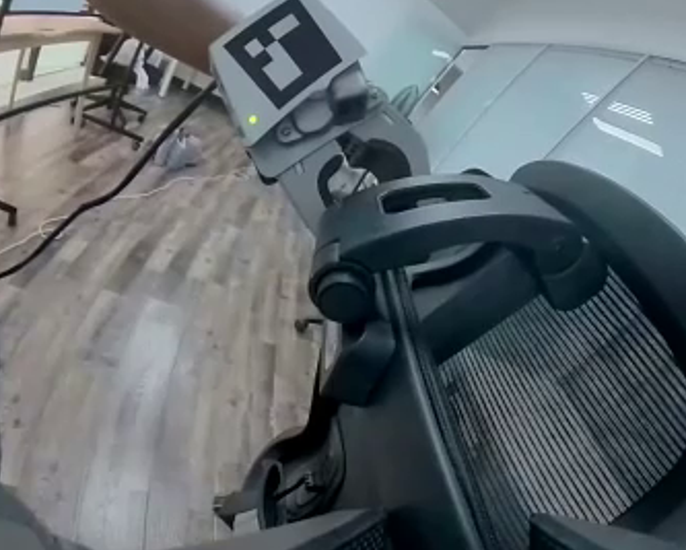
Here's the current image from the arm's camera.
[INFO] depth at the point at (600,116): 4 ft.
[INFO] distance camera to the point at (666,188): 3 ft.
[INFO] distance from camera to the point at (221,202): 8 ft.
[INFO] the point at (303,268) z distance from camera: 7 ft.
